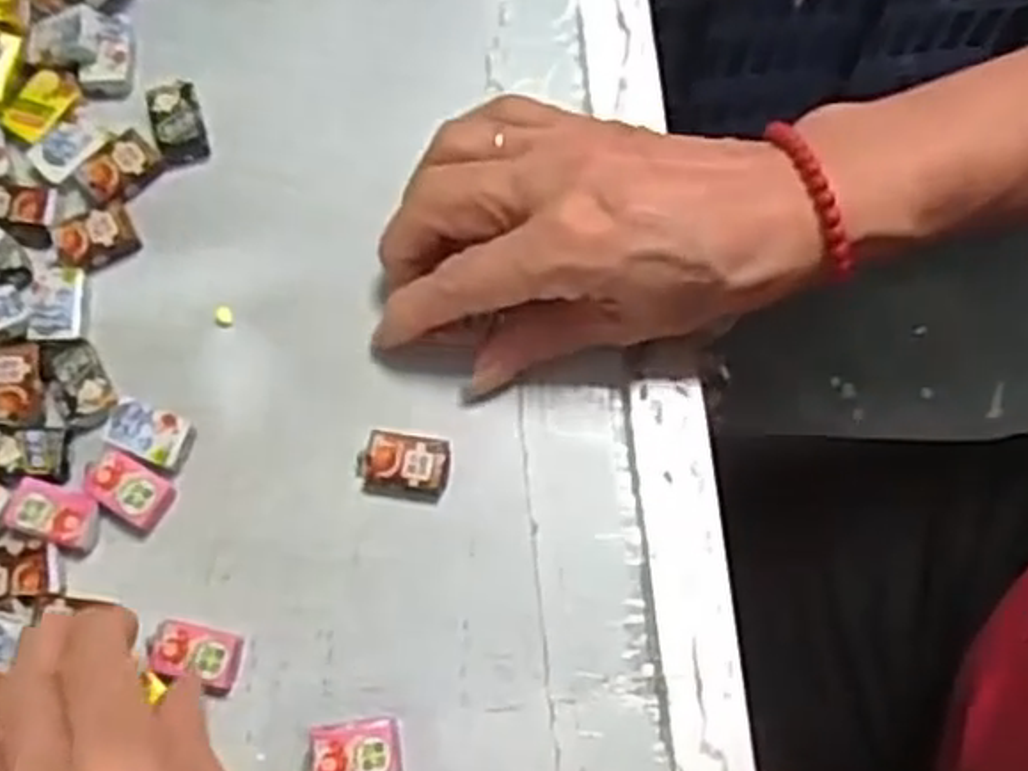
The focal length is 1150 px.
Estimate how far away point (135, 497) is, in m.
0.360
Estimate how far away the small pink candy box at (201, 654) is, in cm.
35.5
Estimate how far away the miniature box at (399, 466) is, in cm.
36.6
